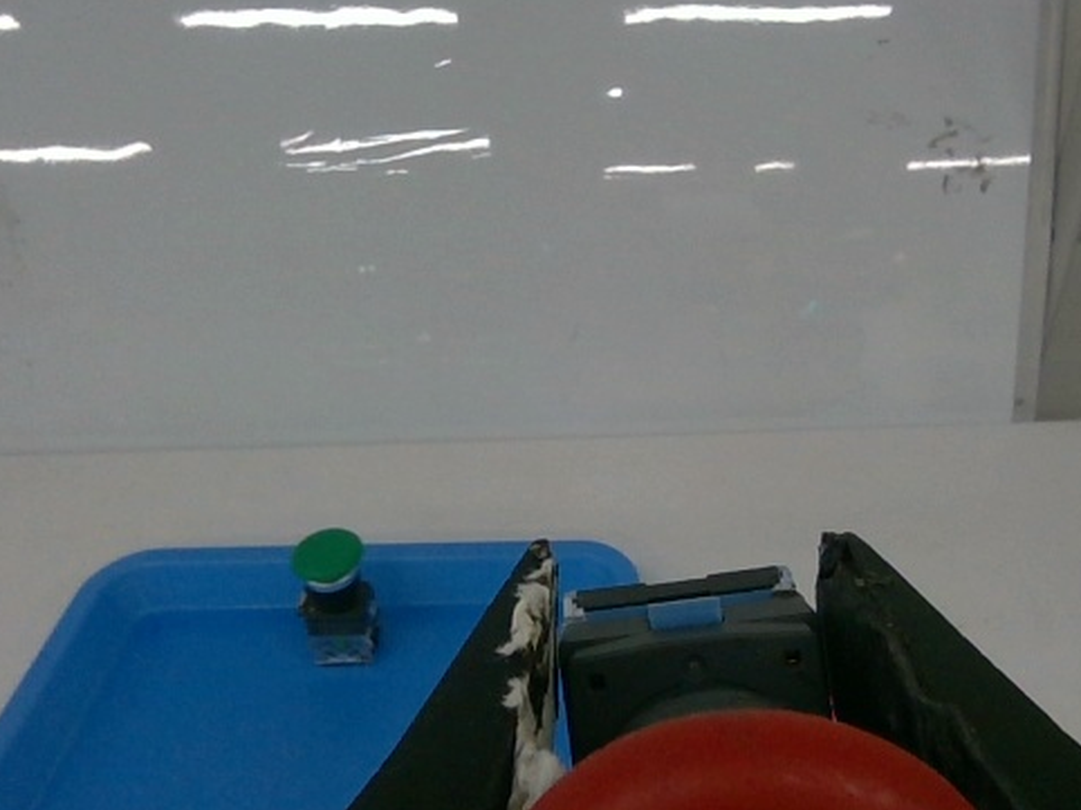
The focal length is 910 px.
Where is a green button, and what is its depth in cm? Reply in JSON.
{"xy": [328, 557], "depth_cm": 48.4}
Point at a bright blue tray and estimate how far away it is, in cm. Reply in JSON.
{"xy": [173, 743], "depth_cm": 47.5}
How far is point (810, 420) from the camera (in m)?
0.739
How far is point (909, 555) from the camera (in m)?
0.604
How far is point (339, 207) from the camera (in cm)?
67.7
